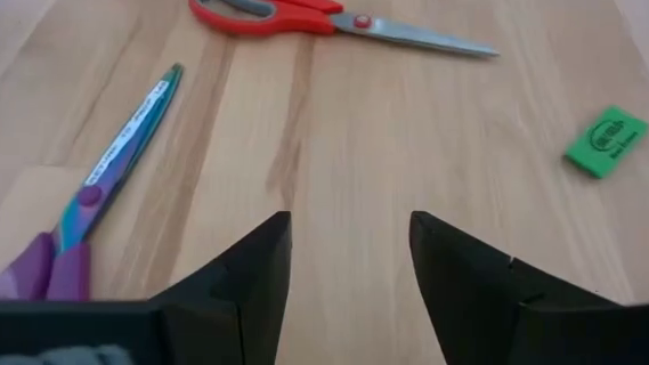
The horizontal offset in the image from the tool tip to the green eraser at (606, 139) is 0.128 m to the right.
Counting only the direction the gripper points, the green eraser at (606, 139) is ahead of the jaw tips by 0.070 m.
